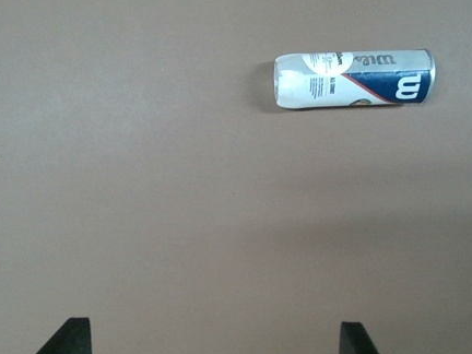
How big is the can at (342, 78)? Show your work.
Real span ≈ 21.6 cm
Edge pixels: (274, 82), (433, 75)
Span in the image = √((433 - 274)² + (82 - 75)²) = 159 px
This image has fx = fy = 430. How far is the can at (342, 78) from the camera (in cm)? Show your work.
Distance = focal length × real span / span in the image = 430 × 21.6 / 159 = 58.4 cm
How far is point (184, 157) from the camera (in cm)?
64.9
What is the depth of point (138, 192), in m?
0.654
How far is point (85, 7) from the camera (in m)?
0.618
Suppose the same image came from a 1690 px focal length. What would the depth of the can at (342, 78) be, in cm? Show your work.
Distance = focal length × real span / span in the image = 1690 × 21.6 / 159 = 229.6 cm
